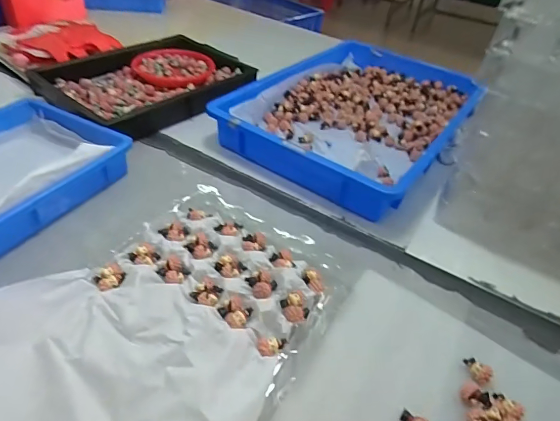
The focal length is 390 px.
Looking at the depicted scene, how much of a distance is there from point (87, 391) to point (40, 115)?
0.540 metres

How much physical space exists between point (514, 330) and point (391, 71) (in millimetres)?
735

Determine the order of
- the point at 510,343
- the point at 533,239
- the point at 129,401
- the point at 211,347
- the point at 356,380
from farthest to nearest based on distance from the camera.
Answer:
the point at 533,239
the point at 510,343
the point at 356,380
the point at 211,347
the point at 129,401

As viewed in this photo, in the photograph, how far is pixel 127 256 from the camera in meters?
0.487

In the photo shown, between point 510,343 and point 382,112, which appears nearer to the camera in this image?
point 510,343

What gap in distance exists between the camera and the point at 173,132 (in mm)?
780

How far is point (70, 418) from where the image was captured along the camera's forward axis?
330mm

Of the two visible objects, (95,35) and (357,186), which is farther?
(95,35)

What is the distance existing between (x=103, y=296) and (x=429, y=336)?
385mm

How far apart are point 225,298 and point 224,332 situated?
0.049 meters

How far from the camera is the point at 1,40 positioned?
97.0 cm

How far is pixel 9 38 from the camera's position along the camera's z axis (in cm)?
98.3

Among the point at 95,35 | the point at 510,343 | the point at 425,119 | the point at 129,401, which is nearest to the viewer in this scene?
the point at 129,401

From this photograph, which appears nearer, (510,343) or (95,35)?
(510,343)

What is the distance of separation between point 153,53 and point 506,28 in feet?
2.471

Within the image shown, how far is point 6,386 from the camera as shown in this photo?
341 mm

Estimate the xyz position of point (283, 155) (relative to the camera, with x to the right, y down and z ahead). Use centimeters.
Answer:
(0.6, -9.5, 67.5)

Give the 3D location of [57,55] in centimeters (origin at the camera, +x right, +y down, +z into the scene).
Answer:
(-50.6, -35.3, 89.9)

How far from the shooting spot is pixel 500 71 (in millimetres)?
530

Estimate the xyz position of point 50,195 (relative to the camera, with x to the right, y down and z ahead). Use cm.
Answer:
(-30.9, -2.0, 53.3)

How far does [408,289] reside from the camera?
53.2 centimetres

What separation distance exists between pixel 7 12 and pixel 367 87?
3.258 feet

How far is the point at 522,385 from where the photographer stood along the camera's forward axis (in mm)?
427
